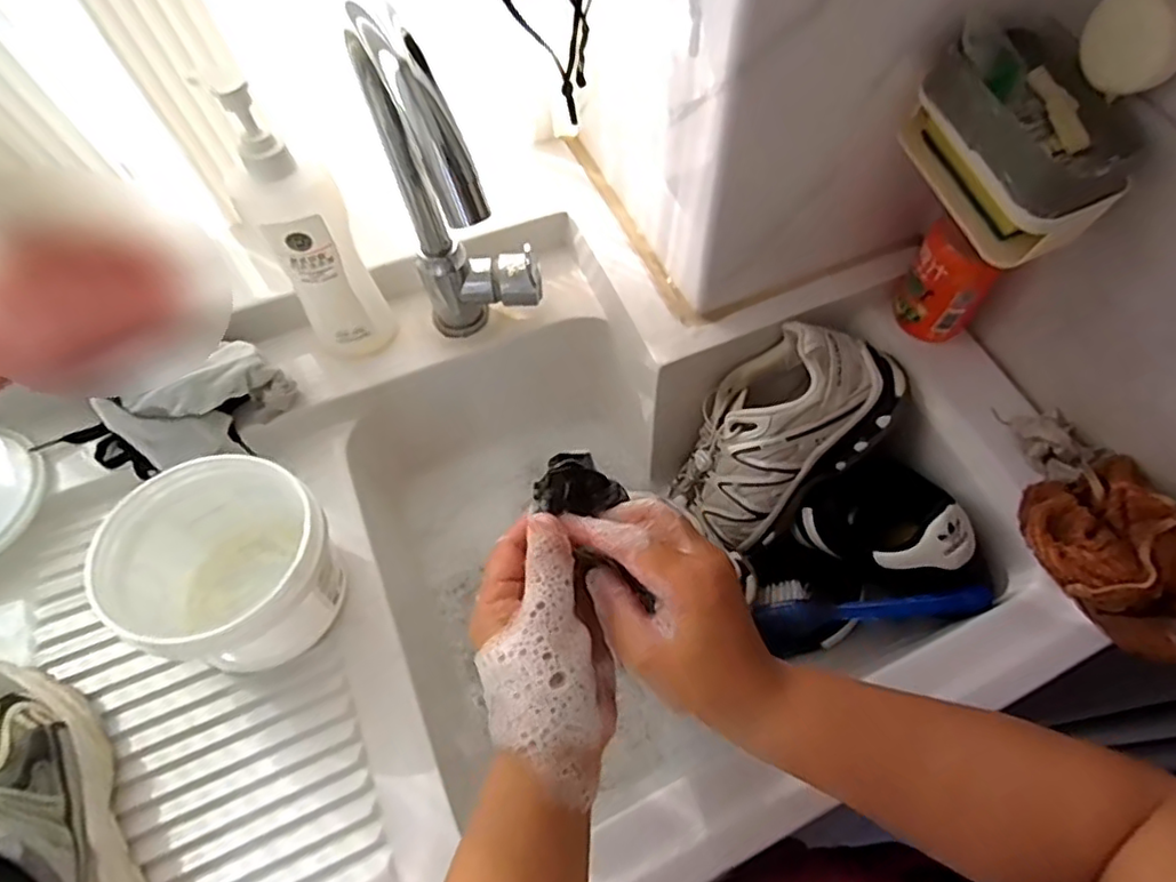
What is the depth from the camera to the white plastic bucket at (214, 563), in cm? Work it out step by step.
Edge pixels: (83, 577), (347, 578)
Actual size across the line of sight ≈ 17.0 cm
Size in pixels = √((347 − 83)² + (578 − 577)²) = 264 px
Focal length ≈ 690 px
Distance from the camera = focal length × actual size ÷ size in pixels = 690 × 17.0 ÷ 264 = 44.4 cm
